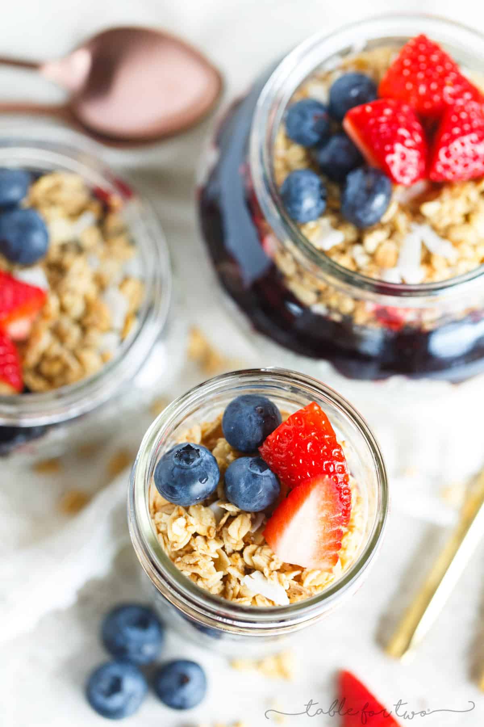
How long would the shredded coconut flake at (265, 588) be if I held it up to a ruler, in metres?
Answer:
0.012 m
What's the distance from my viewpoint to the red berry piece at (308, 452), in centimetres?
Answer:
26.0 cm
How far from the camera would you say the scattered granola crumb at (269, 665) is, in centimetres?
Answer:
34.0 cm
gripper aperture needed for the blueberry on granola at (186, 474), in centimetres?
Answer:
1.5 cm
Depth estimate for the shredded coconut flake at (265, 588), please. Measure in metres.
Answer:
0.256 m
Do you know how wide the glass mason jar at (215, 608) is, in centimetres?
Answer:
6.2 cm
